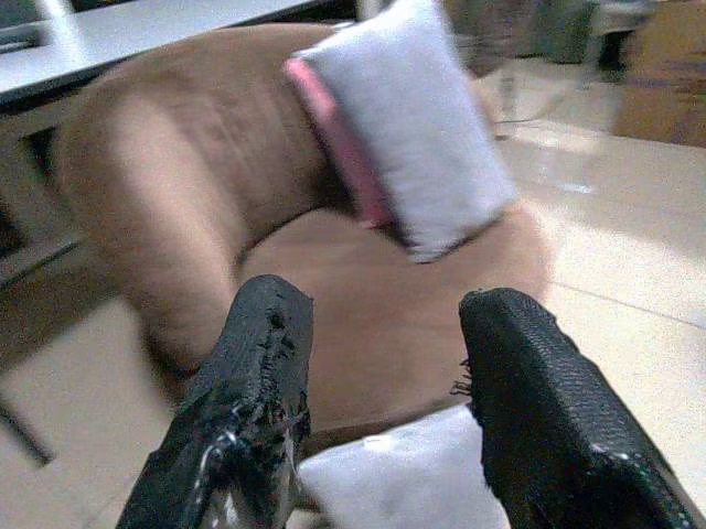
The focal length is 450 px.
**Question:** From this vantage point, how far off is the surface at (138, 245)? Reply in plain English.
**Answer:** In camera coordinates, the surface at (138, 245) has a depth of 574mm.

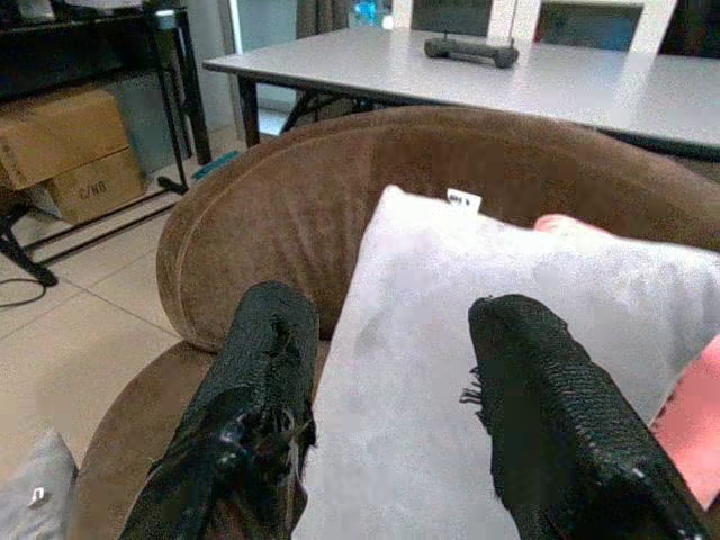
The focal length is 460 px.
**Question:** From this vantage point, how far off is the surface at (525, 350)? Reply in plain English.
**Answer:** In camera coordinates, the surface at (525, 350) has a depth of 75mm.

